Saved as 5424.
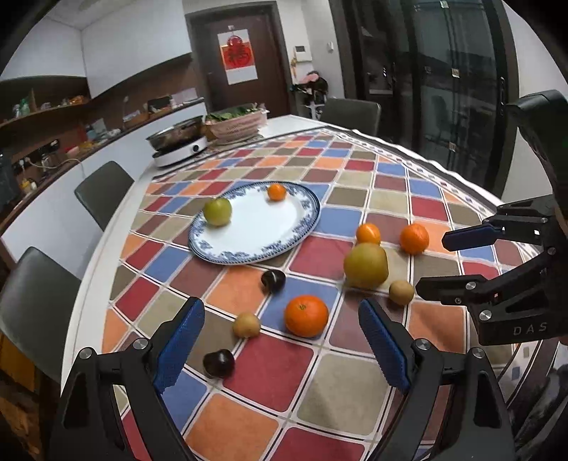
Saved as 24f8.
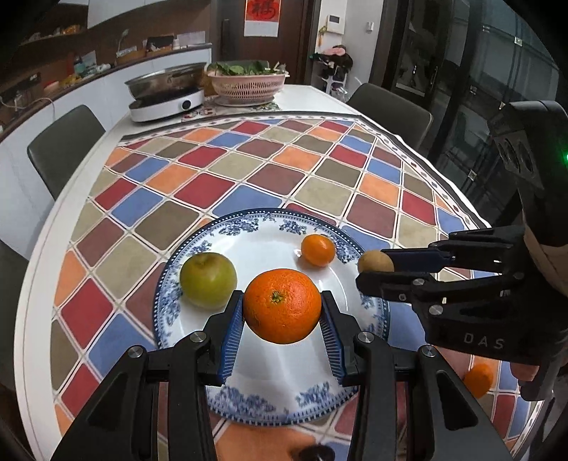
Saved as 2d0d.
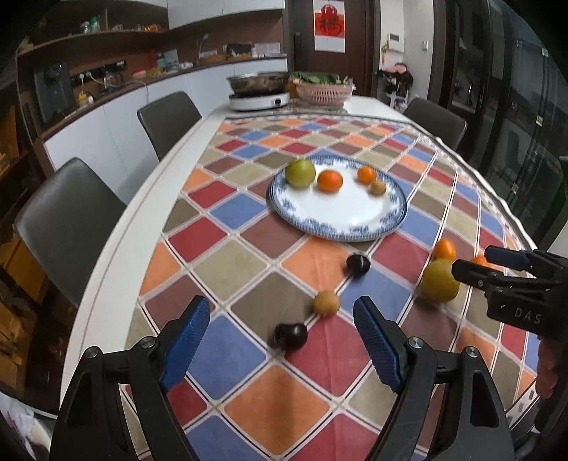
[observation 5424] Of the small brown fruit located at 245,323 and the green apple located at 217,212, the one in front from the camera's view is the small brown fruit.
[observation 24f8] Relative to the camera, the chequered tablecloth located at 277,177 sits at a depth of 32.0 centimetres.
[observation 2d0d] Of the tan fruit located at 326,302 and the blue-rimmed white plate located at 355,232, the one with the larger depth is the blue-rimmed white plate.
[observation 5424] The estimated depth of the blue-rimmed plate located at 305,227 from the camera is 29.8 centimetres.
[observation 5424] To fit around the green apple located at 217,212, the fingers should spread 4.7 centimetres.
